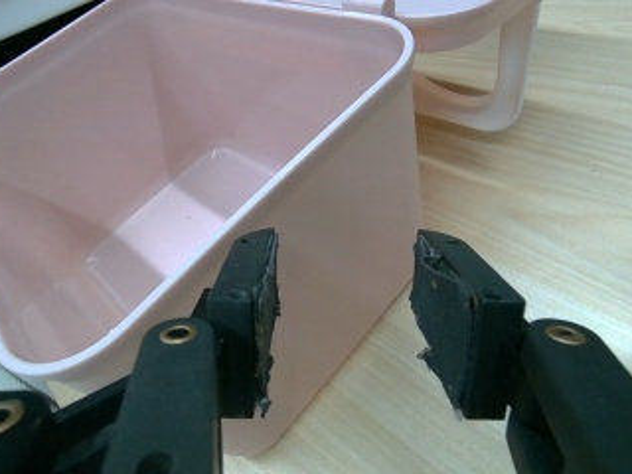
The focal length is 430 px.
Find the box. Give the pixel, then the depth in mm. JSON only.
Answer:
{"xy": [129, 168], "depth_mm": 305}

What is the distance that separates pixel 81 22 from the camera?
9.79 inches

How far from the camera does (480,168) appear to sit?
0.264m

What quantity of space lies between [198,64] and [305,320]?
0.199 m

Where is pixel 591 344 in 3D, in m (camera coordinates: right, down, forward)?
(0.042, 0.017, 0.066)

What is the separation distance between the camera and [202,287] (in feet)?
0.304

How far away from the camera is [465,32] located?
0.162 metres

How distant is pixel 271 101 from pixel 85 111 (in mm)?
122

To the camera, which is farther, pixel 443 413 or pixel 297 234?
pixel 443 413

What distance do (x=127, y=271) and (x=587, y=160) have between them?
0.294 m

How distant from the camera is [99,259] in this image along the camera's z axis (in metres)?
0.302

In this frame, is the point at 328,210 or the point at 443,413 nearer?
the point at 328,210

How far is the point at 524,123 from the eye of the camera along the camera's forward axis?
0.909 ft

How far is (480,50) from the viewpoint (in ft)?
1.104

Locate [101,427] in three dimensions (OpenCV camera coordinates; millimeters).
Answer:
(-33, 29, 65)

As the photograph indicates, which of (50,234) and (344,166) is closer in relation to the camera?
(344,166)

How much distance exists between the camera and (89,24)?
0.826 ft

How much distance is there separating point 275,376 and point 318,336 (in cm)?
2.4
